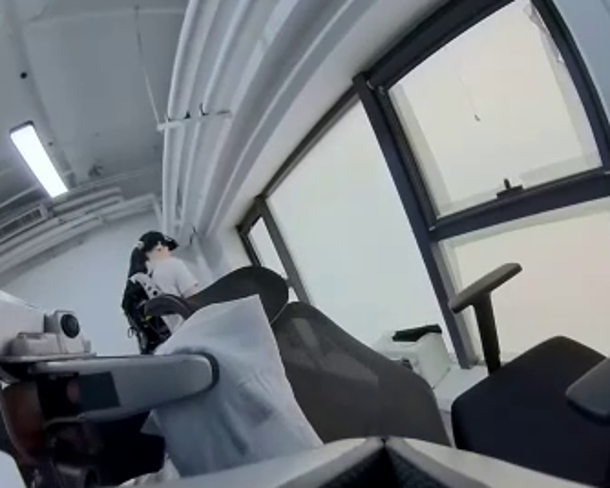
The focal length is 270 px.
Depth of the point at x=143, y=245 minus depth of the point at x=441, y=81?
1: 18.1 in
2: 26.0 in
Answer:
2: 26.0 in
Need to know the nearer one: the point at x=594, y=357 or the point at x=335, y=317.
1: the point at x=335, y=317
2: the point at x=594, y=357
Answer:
2: the point at x=594, y=357
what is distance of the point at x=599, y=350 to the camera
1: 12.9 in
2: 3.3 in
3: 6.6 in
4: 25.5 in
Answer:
4: 25.5 in
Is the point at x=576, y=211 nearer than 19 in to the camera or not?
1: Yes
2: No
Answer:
2: No
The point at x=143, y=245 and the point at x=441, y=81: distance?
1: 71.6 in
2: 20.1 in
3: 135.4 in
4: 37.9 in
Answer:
1: 71.6 in
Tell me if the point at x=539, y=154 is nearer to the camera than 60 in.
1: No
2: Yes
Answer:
2: Yes
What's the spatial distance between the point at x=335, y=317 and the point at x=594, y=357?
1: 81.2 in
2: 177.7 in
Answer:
1: 81.2 in
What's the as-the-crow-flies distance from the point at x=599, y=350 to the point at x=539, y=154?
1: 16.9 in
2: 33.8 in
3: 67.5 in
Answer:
2: 33.8 in
